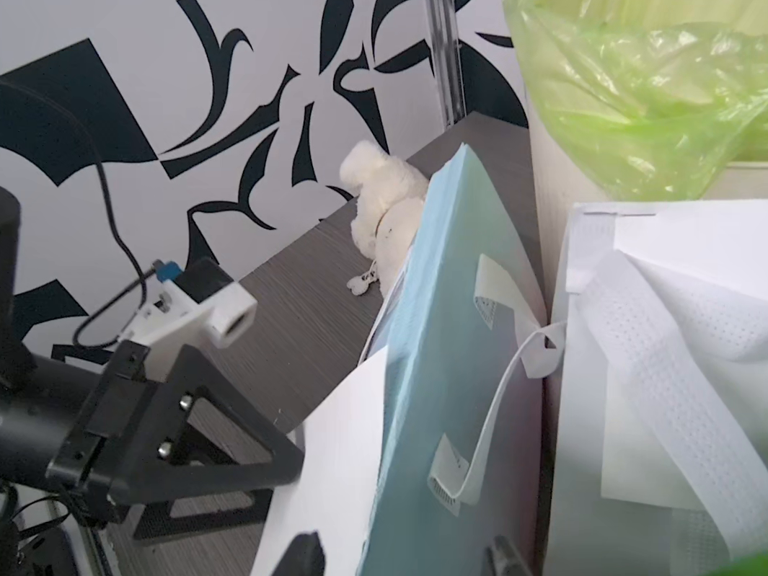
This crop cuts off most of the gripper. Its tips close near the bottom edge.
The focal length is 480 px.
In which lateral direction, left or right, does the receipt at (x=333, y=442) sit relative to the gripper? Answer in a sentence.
For alignment with the receipt at (x=333, y=442), the direction of travel is left.

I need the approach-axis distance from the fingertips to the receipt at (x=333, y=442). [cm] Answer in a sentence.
The receipt at (x=333, y=442) lies ahead of the gripper tips, along the gripper axis, by 9.7 cm.

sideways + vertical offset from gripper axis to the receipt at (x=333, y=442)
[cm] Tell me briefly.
Go 3.7 cm to the left and 6.6 cm down.

